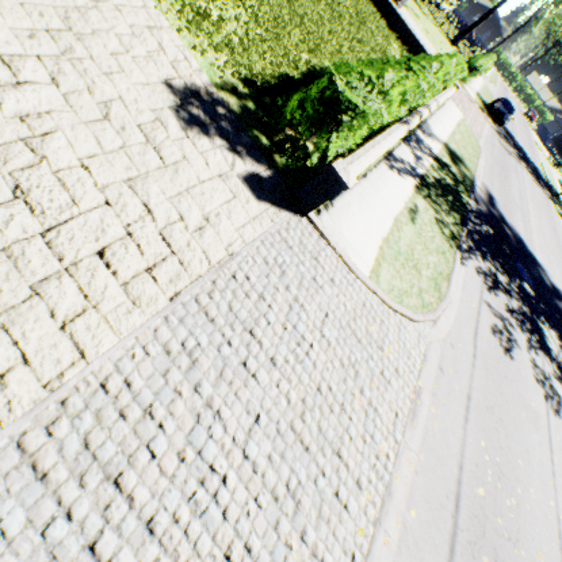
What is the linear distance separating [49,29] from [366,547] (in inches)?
268

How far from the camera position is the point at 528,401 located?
1085 centimetres

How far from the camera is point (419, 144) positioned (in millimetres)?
14540

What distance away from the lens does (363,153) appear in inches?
315

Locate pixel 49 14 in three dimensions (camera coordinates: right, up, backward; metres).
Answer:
(-2.86, 3.30, -4.71)

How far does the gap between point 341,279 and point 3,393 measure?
502 centimetres

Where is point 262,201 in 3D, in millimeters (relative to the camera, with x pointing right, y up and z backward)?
(-307, 1225, -6406)

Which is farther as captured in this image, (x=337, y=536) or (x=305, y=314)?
(x=305, y=314)

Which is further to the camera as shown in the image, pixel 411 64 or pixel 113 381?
pixel 411 64

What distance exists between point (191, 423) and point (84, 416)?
985mm

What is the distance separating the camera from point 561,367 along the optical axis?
561 inches

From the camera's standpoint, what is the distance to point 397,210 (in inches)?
399

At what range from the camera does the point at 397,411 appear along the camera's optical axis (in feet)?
21.6

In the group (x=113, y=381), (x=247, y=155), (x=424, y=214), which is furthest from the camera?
(x=424, y=214)

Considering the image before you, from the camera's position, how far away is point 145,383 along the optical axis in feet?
12.6

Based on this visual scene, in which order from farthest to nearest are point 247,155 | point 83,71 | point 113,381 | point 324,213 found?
point 324,213
point 247,155
point 83,71
point 113,381

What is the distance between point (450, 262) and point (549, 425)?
417cm

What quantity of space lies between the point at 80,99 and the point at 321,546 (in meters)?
5.28

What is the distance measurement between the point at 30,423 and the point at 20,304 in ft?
2.93

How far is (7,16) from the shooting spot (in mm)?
4223

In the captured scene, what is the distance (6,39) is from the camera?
410 cm

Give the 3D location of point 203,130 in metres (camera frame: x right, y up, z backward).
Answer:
(-1.15, 2.23, -6.07)

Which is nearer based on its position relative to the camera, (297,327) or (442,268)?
(297,327)
